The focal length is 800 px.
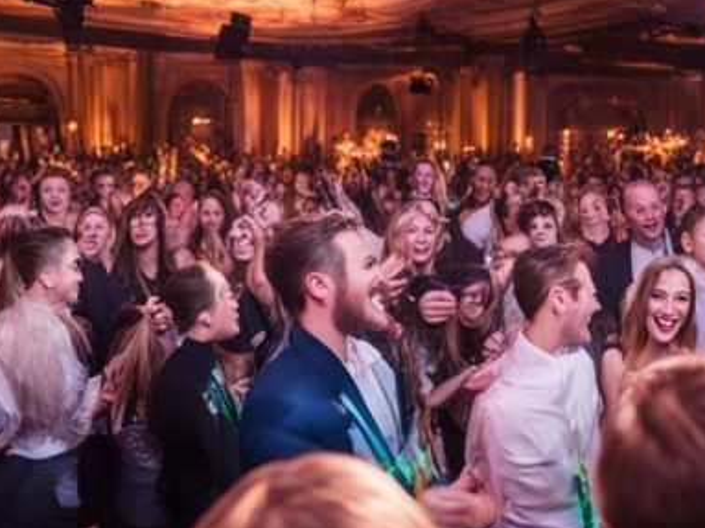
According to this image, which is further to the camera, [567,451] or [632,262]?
[632,262]

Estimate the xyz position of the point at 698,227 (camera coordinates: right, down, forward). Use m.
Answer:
(1.91, -0.18, 4.52)

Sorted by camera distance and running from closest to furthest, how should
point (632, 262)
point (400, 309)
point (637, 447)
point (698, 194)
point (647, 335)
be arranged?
point (637, 447) → point (647, 335) → point (400, 309) → point (632, 262) → point (698, 194)

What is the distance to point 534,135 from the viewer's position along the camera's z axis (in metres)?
24.8

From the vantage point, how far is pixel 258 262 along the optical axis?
4.93 meters

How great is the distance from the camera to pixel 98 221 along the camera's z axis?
5.54 m

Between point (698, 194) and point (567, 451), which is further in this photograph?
point (698, 194)

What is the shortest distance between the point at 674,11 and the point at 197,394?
54.4 ft

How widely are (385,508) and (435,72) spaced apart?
2177 cm

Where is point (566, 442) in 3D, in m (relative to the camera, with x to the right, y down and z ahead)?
(0.73, 0.62, 2.69)

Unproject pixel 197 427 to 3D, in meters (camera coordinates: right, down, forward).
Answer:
(-0.63, 0.67, 3.19)

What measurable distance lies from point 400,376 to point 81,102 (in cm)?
2027

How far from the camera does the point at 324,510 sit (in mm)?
811

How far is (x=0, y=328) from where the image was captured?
130 inches

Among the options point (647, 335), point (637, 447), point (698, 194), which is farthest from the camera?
point (698, 194)

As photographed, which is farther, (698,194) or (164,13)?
(164,13)

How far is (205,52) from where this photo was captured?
22052 mm

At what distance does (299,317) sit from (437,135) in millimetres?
22772

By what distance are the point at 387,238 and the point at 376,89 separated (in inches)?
884

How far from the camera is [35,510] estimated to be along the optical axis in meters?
3.21

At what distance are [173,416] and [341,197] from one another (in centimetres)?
592

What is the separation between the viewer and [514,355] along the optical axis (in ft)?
9.40

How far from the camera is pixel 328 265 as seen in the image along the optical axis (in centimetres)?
258
